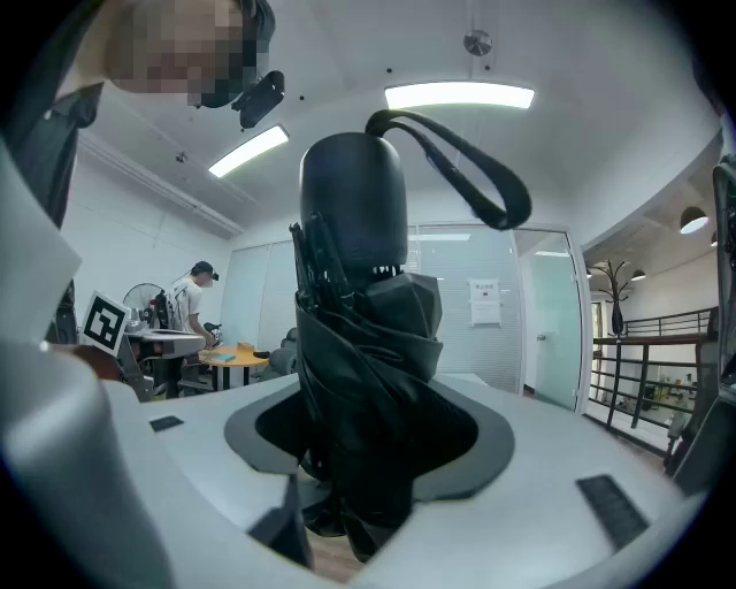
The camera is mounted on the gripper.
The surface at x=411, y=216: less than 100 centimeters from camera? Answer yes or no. no
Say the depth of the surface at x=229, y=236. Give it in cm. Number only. 275.2
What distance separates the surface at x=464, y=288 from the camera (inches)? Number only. 64.7
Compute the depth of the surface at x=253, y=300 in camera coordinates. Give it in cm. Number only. 229.0
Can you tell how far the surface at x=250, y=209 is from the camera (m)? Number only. 2.704
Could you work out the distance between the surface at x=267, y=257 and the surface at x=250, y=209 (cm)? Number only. 127.6
